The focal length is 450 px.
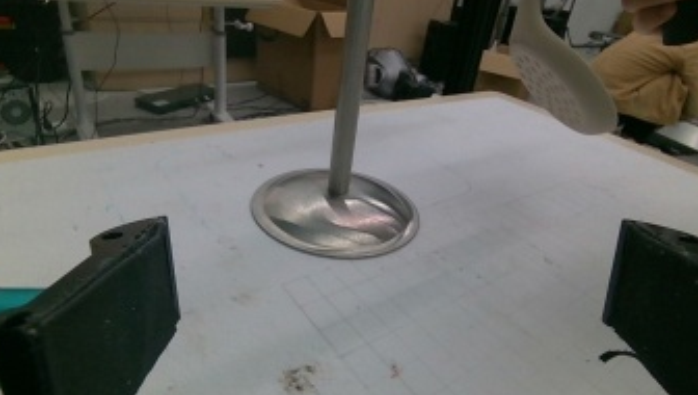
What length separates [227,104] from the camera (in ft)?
7.754

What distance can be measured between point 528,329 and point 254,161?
30.8 centimetres

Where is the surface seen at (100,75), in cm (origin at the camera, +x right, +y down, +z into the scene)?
(-121.9, -59.5, 220.9)

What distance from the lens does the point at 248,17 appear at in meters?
2.389

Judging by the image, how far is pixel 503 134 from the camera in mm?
648

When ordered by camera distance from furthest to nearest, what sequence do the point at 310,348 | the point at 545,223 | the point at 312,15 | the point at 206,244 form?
the point at 312,15, the point at 545,223, the point at 206,244, the point at 310,348

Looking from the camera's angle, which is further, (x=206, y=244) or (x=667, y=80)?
(x=667, y=80)

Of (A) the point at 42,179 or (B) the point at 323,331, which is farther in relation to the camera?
(A) the point at 42,179

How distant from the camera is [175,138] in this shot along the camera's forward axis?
50.2 cm

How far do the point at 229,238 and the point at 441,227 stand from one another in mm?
184

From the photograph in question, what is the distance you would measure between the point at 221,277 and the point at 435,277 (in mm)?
156

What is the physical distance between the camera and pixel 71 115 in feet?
6.434

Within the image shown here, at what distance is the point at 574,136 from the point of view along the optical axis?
68.3 centimetres

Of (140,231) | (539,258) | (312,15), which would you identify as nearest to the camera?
(140,231)

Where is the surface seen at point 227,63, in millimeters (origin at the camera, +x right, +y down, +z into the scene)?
(-687, -755, 2561)

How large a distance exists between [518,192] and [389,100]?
2233 millimetres

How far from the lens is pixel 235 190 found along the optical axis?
16.38 inches

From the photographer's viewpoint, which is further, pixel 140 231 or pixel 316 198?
pixel 316 198

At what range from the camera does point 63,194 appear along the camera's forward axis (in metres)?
0.377

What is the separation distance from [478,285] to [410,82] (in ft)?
7.781

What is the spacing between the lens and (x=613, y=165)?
1.949 ft

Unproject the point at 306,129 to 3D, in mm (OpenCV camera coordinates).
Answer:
(-53, -84, 566)

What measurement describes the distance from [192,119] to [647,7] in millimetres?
2068
